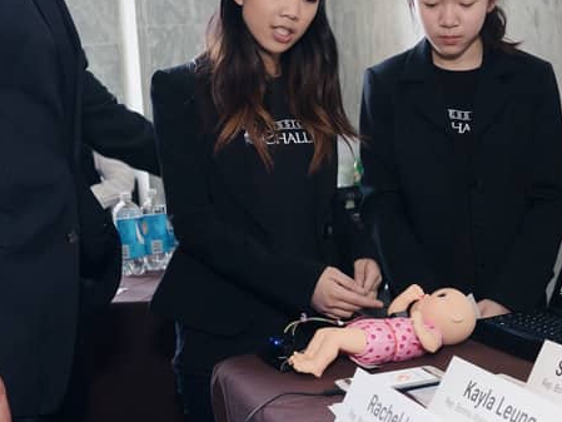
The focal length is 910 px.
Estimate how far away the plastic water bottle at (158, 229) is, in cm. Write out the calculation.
Opposite edges: (153, 188), (163, 269)
Actual size across the line of sight ≈ 24.8 cm
Apparent size = sqrt((163 - 153)^2 + (269 - 188)^2) = 82 px
Depth = focal length * actual size / apparent size = 910 * 24.8 / 82 = 275.2 cm
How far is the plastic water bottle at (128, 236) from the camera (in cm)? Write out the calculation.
Opposite edges: (125, 198), (134, 275)
Actual size across the line of sight ≈ 23.5 cm
Apparent size = sqrt((134 - 125)^2 + (275 - 198)^2) = 78 px
Depth = focal length * actual size / apparent size = 910 * 23.5 / 78 = 274.2 cm
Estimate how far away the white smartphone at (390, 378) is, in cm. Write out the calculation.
Opposite edges: (335, 382), (442, 377)
Actual size across the line of sight ≈ 13.2 cm
Apparent size = sqrt((442 - 335)^2 + (382 - 377)^2) = 107 px
Depth = focal length * actual size / apparent size = 910 * 13.2 / 107 = 112.3 cm
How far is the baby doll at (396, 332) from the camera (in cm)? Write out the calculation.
Opposite edges: (290, 366), (474, 299)
Actual size across the line of sight ≈ 26.7 cm
Apparent size = sqrt((474 - 290)^2 + (366 - 299)^2) = 196 px
Depth = focal length * actual size / apparent size = 910 * 26.7 / 196 = 124.0 cm
